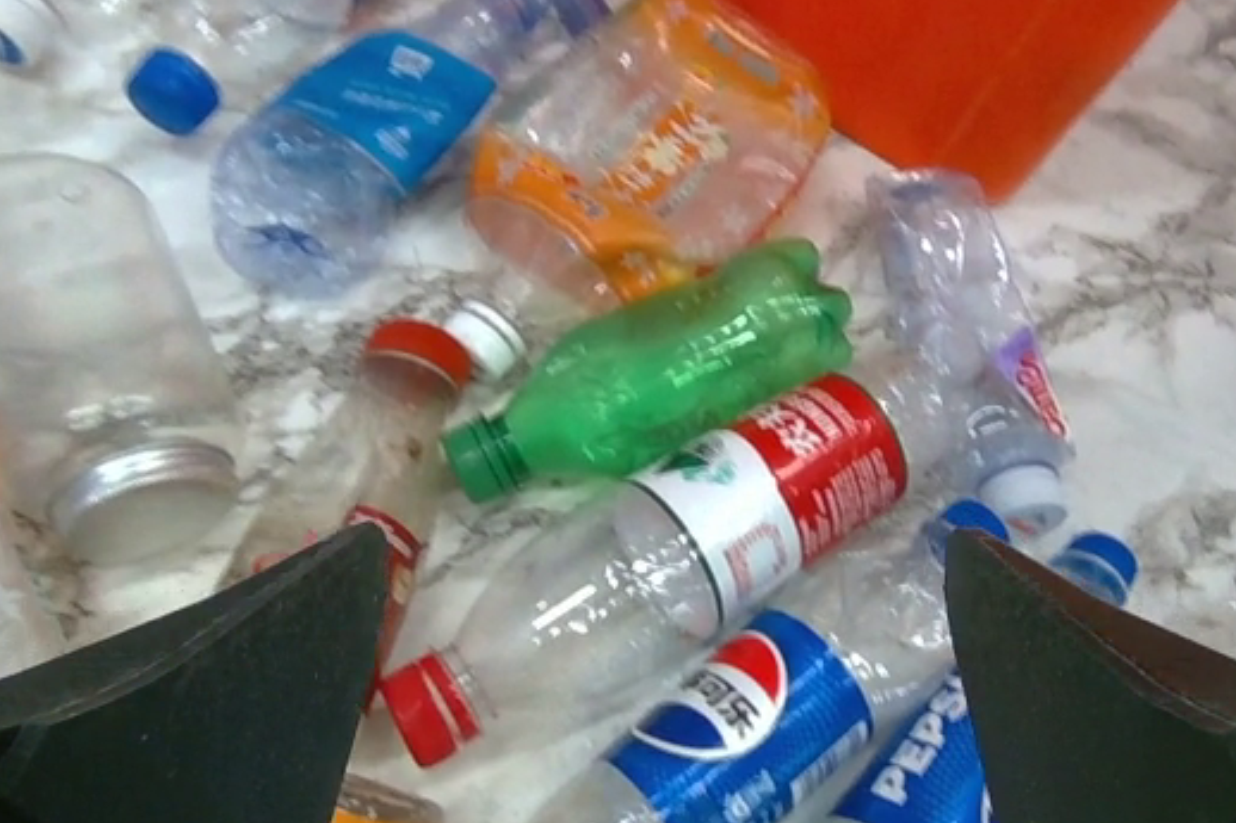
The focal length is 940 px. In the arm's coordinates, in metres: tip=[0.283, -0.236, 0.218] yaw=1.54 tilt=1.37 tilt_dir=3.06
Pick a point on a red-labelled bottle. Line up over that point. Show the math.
Red-labelled bottle: pixel (736, 504)
Going straight down, the gripper lands at: (553, 757)
Offset right in the image: about 0.050 m
Offset up in the image: about 0.072 m
Image right, in the arm's axes = (cos(yaw), sin(yaw)) = (cos(1.54), sin(1.54)) = (0.031, 1.000)
Image up, in the arm's axes = (-sin(yaw), cos(yaw)) = (-1.000, 0.031)
Move = offset right * image right + offset up * image up = 0.050 * (0.031, 1.000) + 0.072 * (-1.000, 0.031) = (-0.070, 0.052) m
Goal = tip + move = (0.283, -0.236) + (-0.070, 0.052) = (0.213, -0.184) m
Length of the move = sqrt((-0.070)^2 + 0.052^2) = 0.087 m
Lined up before moving (within 0.02 m)? 0.087 >= 0.02, so no
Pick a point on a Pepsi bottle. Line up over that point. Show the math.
Pepsi bottle: pixel (736, 755)
Going straight down, the gripper lands at: (553, 757)
Offset right in the image: about 0.049 m
Offset up in the image: about -0.007 m
Image right, in the arm's axes = (cos(yaw), sin(yaw)) = (cos(1.54), sin(1.54)) = (0.031, 1.000)
Image up, in the arm's axes = (-sin(yaw), cos(yaw)) = (-1.000, 0.031)
Move = offset right * image right + offset up * image up = 0.049 * (0.031, 1.000) + (-0.007) * (-1.000, 0.031) = (0.009, 0.049) m
Goal = tip + move = (0.283, -0.236) + (0.009, 0.049) = (0.292, -0.187) m
Length of the move = sqrt(0.009^2 + 0.049^2) = 0.050 m
Lined up before moving (within 0.02 m)? 0.050 >= 0.02, so no
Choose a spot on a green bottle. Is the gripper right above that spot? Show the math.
Green bottle: pixel (654, 359)
Going straight down, the gripper lands at: (553, 757)
Offset right in the image: about 0.023 m
Offset up in the image: about 0.131 m
Image right, in the arm's axes = (cos(yaw), sin(yaw)) = (cos(1.54), sin(1.54)) = (0.031, 1.000)
Image up, in the arm's axes = (-sin(yaw), cos(yaw)) = (-1.000, 0.031)
Move = offset right * image right + offset up * image up = 0.023 * (0.031, 1.000) + 0.131 * (-1.000, 0.031) = (-0.130, 0.027) m
Goal = tip + move = (0.283, -0.236) + (-0.130, 0.027) = (0.153, -0.209) m
Length of the move = sqrt((-0.130)^2 + 0.027^2) = 0.133 m
Lined up (within 0.02 m)? 0.133 >= 0.02, so no
